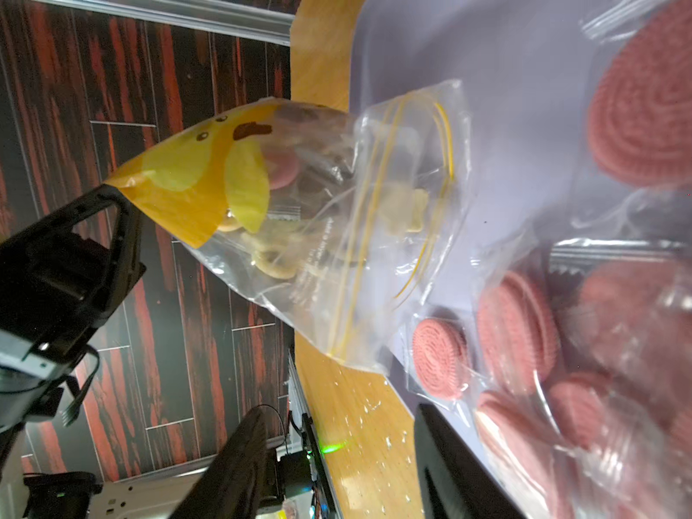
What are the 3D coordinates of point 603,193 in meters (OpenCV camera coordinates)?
(0.084, -0.020, 0.098)

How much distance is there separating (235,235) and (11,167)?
708mm

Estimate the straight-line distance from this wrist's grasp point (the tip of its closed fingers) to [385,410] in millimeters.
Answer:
203

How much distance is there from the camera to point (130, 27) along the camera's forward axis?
1.768 ft

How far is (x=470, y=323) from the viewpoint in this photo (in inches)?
6.27

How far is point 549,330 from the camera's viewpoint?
0.104 m

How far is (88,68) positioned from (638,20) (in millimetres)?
779

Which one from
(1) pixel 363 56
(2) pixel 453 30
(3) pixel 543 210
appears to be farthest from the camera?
(1) pixel 363 56

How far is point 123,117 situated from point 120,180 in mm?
569

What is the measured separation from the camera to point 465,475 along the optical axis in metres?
0.061

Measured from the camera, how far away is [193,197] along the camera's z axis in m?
0.148

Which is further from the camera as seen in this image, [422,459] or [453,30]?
[453,30]

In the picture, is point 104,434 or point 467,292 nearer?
point 467,292

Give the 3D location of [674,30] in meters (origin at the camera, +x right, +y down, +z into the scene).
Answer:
(0.078, -0.051, 0.072)

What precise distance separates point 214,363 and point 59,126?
59.2cm

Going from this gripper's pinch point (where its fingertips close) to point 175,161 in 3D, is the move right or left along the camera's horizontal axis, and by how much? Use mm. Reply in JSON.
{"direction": "left", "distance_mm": 88}

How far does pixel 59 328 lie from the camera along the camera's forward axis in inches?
6.27

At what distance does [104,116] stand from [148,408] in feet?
2.168

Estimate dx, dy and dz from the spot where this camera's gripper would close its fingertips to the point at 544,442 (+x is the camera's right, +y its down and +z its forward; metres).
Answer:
(0.072, 0.009, 0.009)

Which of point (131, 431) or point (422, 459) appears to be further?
point (131, 431)

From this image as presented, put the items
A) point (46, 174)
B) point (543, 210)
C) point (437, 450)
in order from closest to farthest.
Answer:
point (437, 450), point (543, 210), point (46, 174)

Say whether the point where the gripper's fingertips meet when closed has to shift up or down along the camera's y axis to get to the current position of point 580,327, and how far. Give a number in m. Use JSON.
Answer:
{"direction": "up", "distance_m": 0.030}

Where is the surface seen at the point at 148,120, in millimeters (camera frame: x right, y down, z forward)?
(-412, -270, 585)

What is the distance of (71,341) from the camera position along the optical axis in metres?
0.163

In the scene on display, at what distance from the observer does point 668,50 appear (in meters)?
0.073

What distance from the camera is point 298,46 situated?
0.504 meters

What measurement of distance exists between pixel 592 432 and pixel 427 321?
96 mm
